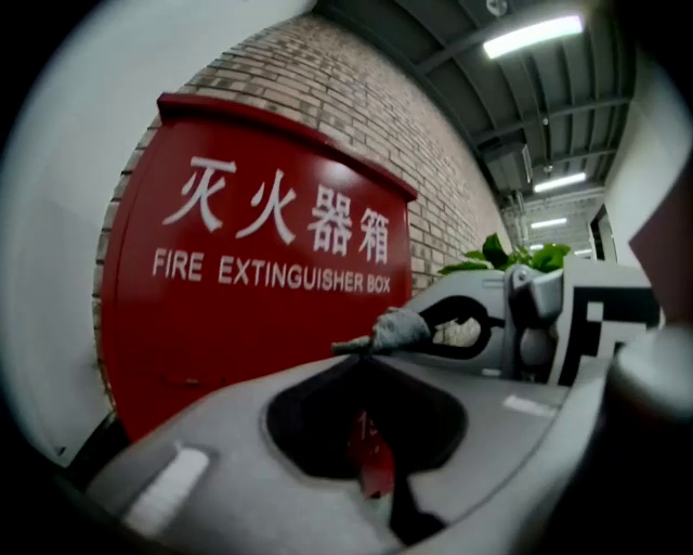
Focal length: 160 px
> how far is it the point at (308, 289) to the red box at (250, 336)
Answer in cm. Digits only.
6.1
> Give the depth of the red box at (250, 336) relative to the camera. Answer in cm. Digits only.
11.1
> What is the depth value of the white lettering at (271, 271), in cm? Digits only.
12.4
> Estimate the distance between the camera and the point at (384, 331). Answer in cm. Digits only.
11.6
> Is the point at (252, 328) more distant from the camera than 17 cm? Yes or no?
no
> What is the depth value of the point at (463, 177), in cm? Digits only.
119.4
> what's the real distance the white lettering at (271, 271) to the point at (318, 205)
Answer in cm. Digits only.
7.9
